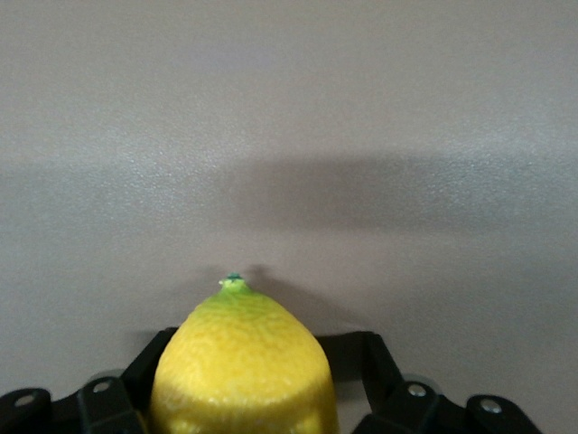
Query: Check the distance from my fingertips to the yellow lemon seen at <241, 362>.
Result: Estimated at 6.6 centimetres.
